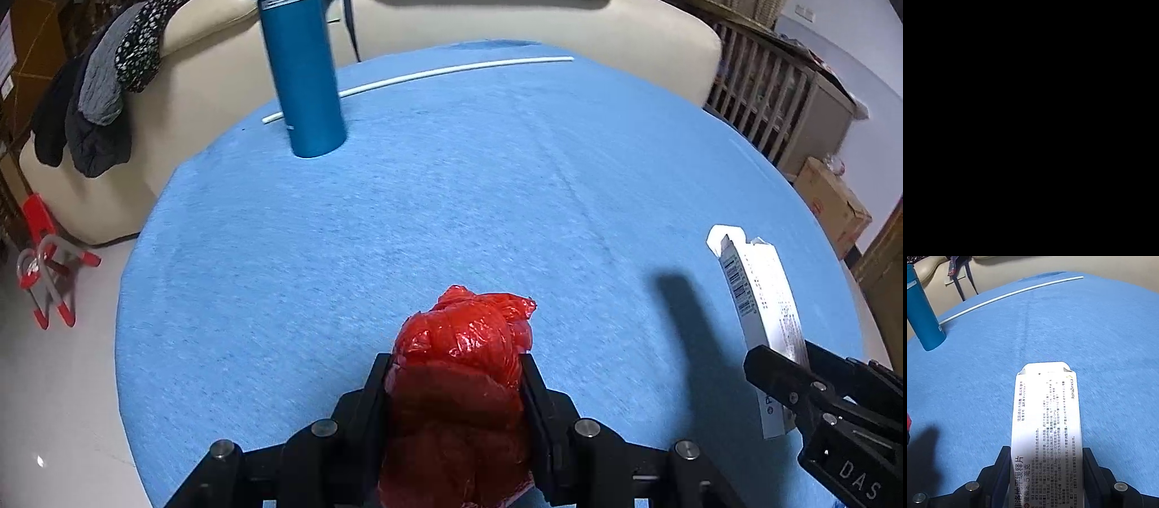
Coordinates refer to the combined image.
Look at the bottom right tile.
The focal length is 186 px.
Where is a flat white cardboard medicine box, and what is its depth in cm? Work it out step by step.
Location: (1047, 425)
Endpoints: (1011, 440), (1081, 440)
Span in the image = 1081 - 1011 = 70 px
Physical span ≈ 4.5 cm
Depth = focal length · physical span / span in the image = 186 · 4.5 / 70 = 12.0 cm
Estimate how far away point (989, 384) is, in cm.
25.9
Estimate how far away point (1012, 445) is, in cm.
11.4
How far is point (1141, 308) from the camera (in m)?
0.351
